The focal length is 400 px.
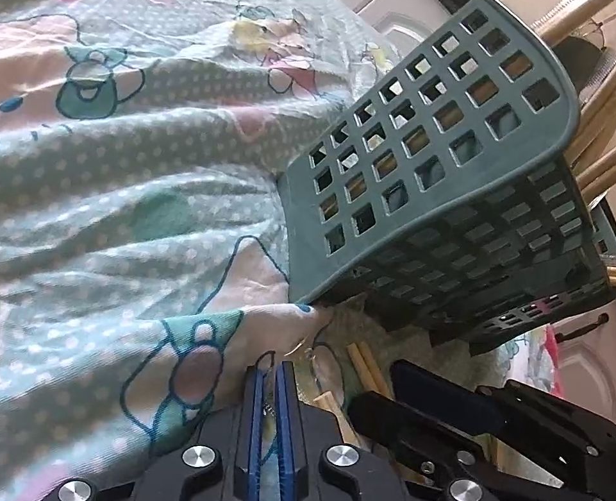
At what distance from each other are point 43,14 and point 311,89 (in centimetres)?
16.5

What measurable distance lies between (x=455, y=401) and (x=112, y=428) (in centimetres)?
13.8

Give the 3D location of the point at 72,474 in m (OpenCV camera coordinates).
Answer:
(-0.048, 0.046, 0.062)

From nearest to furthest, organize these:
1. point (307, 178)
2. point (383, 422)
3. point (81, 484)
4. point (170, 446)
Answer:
point (81, 484), point (170, 446), point (383, 422), point (307, 178)

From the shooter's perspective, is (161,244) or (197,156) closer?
(161,244)

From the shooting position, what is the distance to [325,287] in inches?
5.35

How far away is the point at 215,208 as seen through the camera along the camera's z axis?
0.137 m

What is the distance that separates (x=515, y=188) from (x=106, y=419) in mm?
121

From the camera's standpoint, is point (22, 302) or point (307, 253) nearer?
point (22, 302)

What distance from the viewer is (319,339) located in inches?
5.55

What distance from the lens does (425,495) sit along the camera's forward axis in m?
0.069

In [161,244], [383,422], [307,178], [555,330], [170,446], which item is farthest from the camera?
[555,330]

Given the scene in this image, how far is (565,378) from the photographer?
66.0cm

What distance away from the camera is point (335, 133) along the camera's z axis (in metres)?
0.160

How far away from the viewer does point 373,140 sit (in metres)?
0.145

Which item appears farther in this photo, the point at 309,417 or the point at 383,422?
the point at 383,422

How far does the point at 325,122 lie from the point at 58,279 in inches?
6.63

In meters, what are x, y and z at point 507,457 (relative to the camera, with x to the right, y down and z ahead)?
(0.145, 0.138, 0.224)

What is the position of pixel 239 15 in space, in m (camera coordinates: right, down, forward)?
(-0.041, -0.159, 0.229)

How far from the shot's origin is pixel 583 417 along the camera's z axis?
149 mm

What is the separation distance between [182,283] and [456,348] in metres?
0.179

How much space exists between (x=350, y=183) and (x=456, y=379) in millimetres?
140

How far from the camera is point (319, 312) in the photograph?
14.3 centimetres
